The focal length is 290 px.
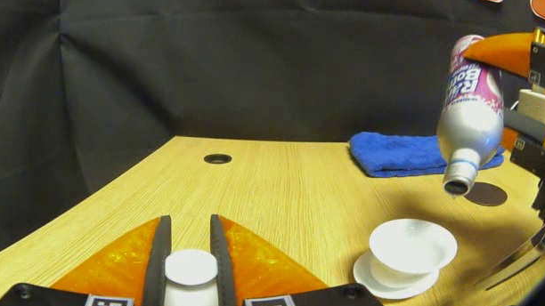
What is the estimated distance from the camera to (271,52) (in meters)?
0.580

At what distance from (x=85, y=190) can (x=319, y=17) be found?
2.522 ft

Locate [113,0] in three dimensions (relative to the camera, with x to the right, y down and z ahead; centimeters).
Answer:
(-34.8, -39.6, 48.7)

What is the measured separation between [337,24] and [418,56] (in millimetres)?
223

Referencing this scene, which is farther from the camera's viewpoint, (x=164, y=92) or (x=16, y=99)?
(x=164, y=92)

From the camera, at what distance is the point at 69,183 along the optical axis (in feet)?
1.911

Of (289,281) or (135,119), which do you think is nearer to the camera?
(289,281)

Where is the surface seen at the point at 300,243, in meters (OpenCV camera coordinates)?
(0.036, 0.113, 0.304)

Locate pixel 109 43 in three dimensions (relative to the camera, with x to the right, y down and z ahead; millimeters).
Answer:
(-368, -286, 532)

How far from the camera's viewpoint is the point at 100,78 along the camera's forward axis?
0.556m

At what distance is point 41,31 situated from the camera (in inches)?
16.08

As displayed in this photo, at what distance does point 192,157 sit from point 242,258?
46.8cm

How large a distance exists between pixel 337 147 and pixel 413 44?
329mm

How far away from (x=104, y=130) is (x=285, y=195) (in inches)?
19.21

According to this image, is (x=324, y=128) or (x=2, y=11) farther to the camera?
(x=324, y=128)

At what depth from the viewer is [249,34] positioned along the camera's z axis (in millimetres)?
558

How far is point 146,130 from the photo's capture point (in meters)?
0.648

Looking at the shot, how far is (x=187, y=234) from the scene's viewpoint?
0.979ft

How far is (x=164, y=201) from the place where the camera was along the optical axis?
36.7cm

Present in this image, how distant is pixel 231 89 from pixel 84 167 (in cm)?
45.8

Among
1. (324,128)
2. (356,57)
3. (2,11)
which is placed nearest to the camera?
(2,11)

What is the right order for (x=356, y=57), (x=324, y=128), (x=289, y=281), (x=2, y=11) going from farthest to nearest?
(x=324, y=128), (x=356, y=57), (x=2, y=11), (x=289, y=281)

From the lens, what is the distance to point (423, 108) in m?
0.634
